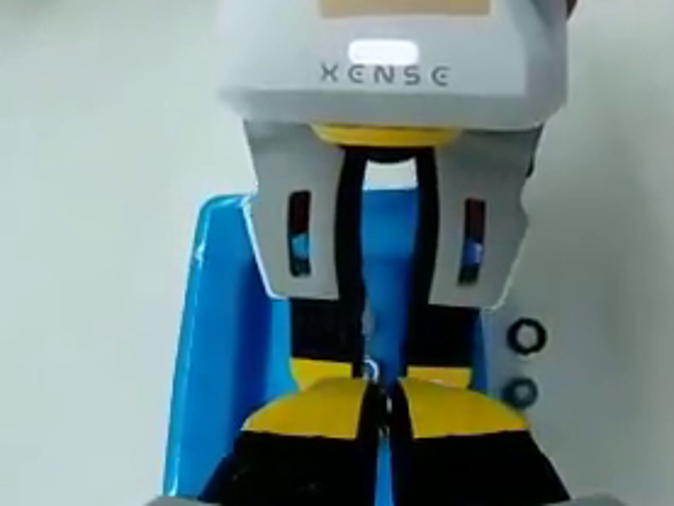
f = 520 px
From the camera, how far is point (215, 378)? 22.0 centimetres
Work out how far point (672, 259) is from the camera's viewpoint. 23.8 centimetres
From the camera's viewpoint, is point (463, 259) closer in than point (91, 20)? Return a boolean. true
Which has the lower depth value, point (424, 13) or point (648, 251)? point (424, 13)
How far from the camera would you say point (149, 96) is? 34.0 centimetres
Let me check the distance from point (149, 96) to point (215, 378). 22.0 centimetres
